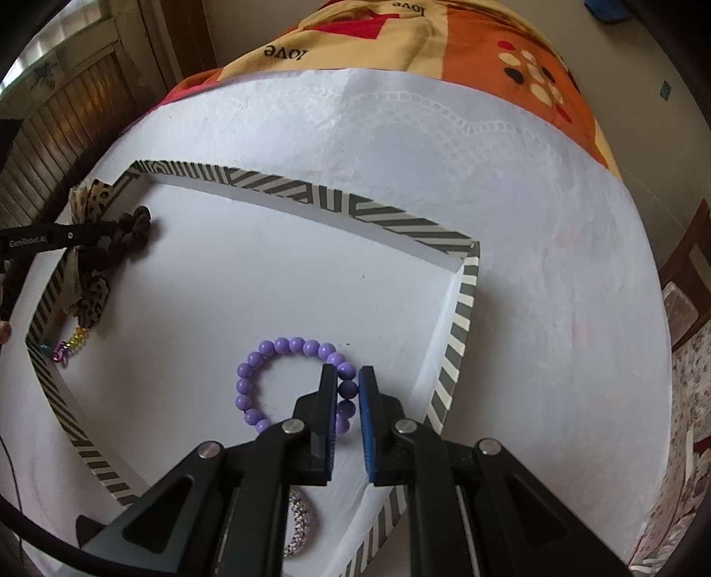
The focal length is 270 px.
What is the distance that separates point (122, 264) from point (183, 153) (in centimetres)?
12.8

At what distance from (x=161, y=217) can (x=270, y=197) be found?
0.381 ft

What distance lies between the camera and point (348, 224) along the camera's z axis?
0.17 metres

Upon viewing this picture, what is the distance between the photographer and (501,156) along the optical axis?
0.571 feet

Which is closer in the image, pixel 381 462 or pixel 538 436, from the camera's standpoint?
pixel 381 462

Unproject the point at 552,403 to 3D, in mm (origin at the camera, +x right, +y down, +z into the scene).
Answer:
(142, 68, 134)

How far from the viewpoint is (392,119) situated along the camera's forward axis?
0.18 metres

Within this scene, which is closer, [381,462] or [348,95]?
[381,462]

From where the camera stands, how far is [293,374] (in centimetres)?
14.7

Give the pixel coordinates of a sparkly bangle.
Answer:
[303,518]

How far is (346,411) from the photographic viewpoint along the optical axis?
13.2cm

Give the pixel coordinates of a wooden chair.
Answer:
(688,266)

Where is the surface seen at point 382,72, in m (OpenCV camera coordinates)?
(0.037, -0.217, 0.185)

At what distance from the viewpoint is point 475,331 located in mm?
158

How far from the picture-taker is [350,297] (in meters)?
0.17

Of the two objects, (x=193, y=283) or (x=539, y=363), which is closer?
(x=539, y=363)

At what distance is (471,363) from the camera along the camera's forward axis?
0.15 meters

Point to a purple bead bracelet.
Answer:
(249, 386)

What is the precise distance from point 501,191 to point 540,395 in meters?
0.15

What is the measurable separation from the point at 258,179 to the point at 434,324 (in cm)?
15.1
